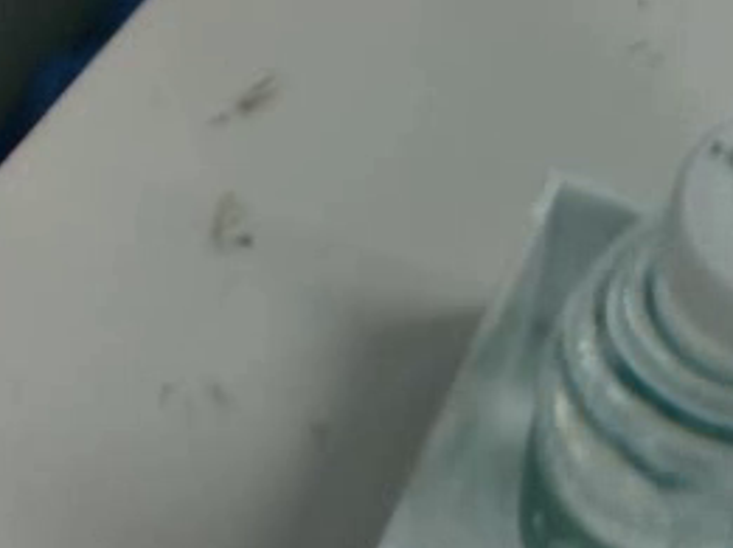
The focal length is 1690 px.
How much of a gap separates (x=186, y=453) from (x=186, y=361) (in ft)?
0.081

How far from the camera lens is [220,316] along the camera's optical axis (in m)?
0.435

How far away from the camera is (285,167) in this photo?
0.452m

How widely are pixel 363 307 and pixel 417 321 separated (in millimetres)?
14

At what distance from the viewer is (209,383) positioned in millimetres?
428

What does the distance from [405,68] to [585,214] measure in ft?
0.375

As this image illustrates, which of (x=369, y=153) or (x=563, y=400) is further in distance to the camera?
(x=369, y=153)

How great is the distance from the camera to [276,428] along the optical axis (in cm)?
42.2

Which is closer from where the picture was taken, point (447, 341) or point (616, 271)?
point (616, 271)

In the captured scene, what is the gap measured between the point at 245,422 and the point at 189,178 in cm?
7.0

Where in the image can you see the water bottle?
(714, 439)

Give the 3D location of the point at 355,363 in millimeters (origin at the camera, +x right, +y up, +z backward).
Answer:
(-3, -23, -428)

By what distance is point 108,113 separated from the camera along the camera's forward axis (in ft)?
1.511

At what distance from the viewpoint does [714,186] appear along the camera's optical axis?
23.2 cm

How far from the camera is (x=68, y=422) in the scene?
1.395 ft

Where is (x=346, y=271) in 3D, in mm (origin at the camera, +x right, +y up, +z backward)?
(-5, 1, -439)

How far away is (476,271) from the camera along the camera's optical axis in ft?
1.436
